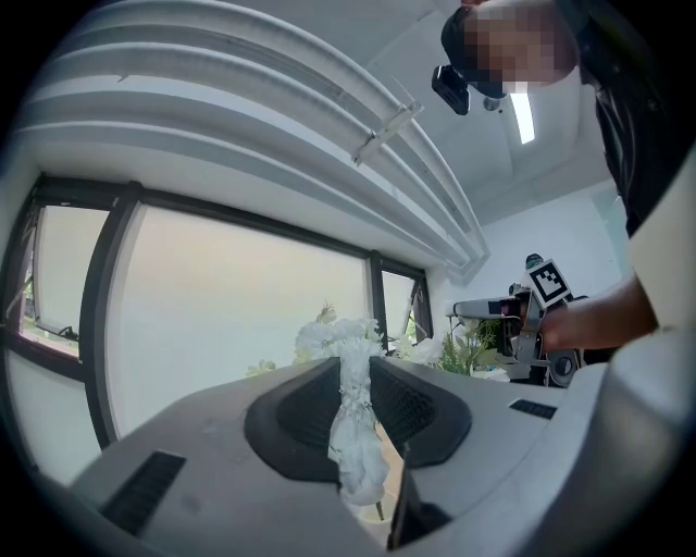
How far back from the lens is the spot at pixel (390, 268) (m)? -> 1.38 m
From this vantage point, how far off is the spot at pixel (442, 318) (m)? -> 1.53 m
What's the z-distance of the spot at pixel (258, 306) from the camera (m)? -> 0.75 m
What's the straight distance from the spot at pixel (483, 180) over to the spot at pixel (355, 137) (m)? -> 2.44 m
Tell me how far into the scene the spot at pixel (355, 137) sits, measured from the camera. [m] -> 0.59 m
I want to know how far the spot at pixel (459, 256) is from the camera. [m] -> 1.79 m
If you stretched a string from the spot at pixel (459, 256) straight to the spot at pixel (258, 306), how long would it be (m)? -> 2.12 m
